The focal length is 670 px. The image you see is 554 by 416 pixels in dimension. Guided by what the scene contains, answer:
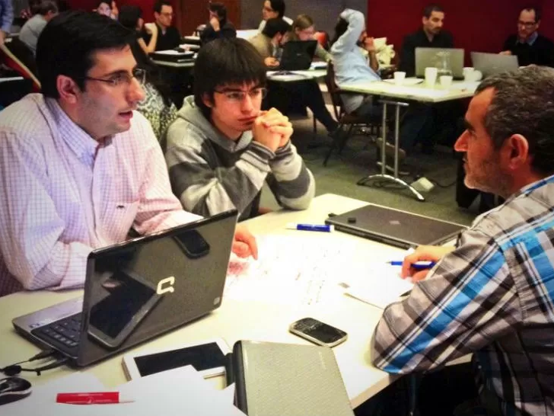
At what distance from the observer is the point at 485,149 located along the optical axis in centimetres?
144

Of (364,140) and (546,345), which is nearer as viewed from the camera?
(546,345)

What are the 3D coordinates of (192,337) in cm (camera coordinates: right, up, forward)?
(-18, -28, 145)

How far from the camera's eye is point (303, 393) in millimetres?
1183

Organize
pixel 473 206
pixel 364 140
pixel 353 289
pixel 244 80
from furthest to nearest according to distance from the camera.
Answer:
pixel 364 140 > pixel 473 206 > pixel 244 80 > pixel 353 289

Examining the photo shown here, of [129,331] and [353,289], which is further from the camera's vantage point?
[353,289]

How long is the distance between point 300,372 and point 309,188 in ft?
3.69

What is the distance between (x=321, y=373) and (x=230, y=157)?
3.93 feet

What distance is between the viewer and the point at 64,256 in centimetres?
163

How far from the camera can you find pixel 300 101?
7025mm

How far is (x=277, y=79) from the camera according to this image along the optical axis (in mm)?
6067

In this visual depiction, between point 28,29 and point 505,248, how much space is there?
7.06m

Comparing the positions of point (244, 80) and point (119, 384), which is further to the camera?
point (244, 80)

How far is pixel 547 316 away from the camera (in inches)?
48.7

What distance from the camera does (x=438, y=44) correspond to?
677 cm

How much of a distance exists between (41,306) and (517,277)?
1052mm

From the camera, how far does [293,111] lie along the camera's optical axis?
7257mm

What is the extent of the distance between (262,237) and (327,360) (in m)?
0.78

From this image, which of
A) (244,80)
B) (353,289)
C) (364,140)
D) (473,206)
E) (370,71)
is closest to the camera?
(353,289)

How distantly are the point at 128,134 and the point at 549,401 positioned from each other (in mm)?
1314

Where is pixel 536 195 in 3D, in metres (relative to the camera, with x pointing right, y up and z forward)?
(0.51, 0.02, 1.33)

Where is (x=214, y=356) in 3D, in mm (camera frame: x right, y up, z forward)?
(-126, -300, 1364)

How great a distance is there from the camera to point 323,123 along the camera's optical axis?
6.90 metres
